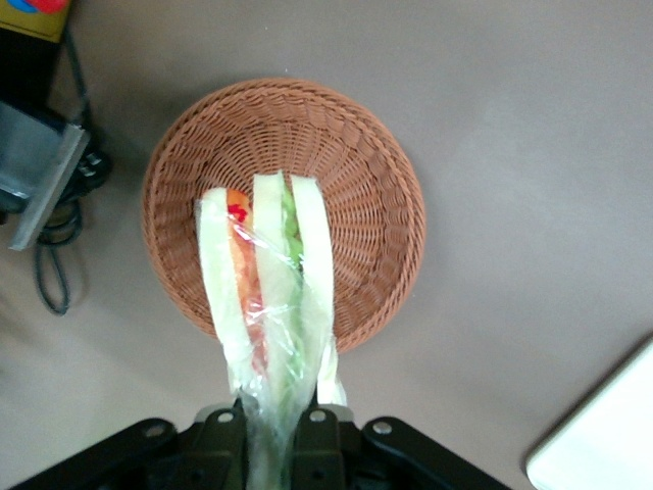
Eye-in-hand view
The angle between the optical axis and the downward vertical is 18°.
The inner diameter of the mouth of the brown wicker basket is 26.4 centimeters.
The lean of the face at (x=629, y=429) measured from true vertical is 89°.
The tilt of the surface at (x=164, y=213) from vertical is 27°.
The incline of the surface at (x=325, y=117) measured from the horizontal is 57°.
